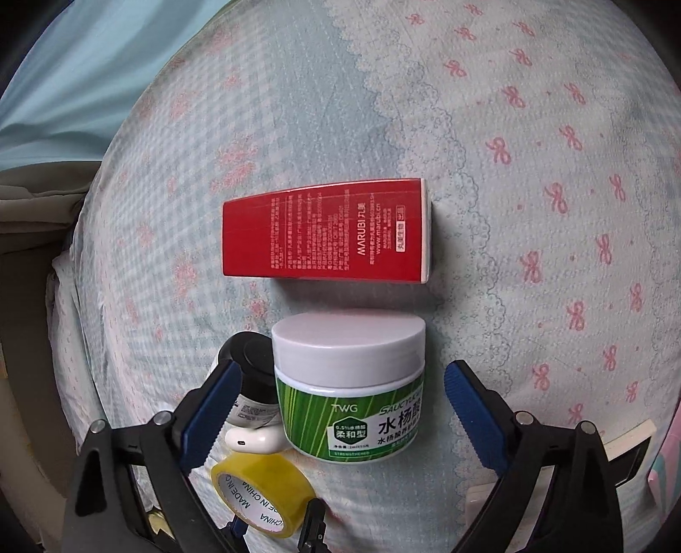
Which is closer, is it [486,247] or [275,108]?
[486,247]

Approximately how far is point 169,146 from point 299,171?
7.66 inches

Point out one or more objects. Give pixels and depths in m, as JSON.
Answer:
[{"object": "tape roll", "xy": [262, 489], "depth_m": 0.152}, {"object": "checked bedspread", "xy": [532, 213], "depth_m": 0.100}, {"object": "small black-lidded jar", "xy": [251, 383], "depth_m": 0.135}, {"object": "green-labelled jar", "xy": [349, 387], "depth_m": 0.086}, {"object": "red box", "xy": [326, 232], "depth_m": 0.107}]

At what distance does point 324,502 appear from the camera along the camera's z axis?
17.7 cm

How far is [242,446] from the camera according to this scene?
0.15 metres

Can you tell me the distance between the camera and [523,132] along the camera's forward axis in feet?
0.31

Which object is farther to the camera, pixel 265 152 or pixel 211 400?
pixel 265 152

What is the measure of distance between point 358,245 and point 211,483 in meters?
0.37

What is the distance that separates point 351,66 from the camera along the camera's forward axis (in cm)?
12.7

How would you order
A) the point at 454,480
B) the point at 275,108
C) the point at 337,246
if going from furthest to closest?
1. the point at 275,108
2. the point at 454,480
3. the point at 337,246

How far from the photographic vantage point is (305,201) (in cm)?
10.8

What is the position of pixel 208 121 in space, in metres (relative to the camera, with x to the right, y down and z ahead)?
(-0.123, -0.156, 0.181)

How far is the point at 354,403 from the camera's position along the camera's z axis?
86mm

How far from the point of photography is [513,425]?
0.06 meters

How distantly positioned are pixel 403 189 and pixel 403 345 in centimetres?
5.8

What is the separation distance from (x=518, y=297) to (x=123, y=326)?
18.75 inches

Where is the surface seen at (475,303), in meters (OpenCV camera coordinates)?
(0.068, 0.007, 0.120)

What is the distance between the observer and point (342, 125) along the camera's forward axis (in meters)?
0.14
